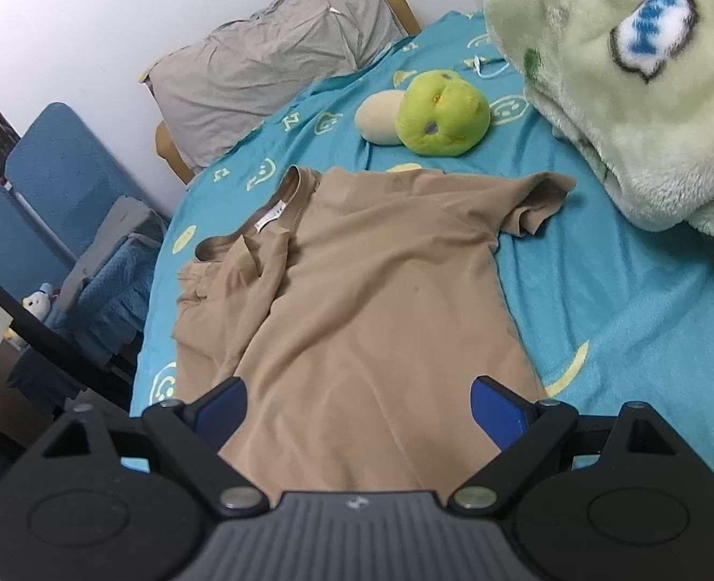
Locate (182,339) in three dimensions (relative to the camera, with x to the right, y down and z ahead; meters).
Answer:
(-0.212, 0.060, 0.452)

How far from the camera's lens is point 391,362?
0.301 metres

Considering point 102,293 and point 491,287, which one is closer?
point 491,287

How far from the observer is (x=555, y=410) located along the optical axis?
3.38 inches

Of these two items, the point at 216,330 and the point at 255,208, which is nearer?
the point at 216,330

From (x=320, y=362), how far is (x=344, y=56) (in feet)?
2.873

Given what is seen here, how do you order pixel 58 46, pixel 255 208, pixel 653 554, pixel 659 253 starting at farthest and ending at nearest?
pixel 58 46 > pixel 255 208 > pixel 659 253 > pixel 653 554

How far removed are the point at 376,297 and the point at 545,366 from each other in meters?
0.155

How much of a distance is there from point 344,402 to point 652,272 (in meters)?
0.263

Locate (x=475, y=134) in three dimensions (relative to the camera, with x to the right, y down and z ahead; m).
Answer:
(0.149, -0.198, 0.466)

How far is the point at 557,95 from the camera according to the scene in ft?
0.958

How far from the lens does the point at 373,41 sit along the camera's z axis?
0.905m

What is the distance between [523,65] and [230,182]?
2.128 feet

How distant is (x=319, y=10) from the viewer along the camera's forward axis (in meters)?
0.868

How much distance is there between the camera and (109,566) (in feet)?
0.117

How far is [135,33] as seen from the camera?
0.922m

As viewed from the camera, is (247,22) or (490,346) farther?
(247,22)

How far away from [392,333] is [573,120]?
0.233m

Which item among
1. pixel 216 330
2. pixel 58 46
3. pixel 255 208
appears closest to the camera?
pixel 216 330

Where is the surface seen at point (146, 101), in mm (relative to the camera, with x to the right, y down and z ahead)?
(-687, -614, 1071)

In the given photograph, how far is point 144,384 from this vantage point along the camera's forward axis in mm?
504

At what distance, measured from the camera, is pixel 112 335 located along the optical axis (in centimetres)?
106.1

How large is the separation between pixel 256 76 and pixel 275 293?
0.767m
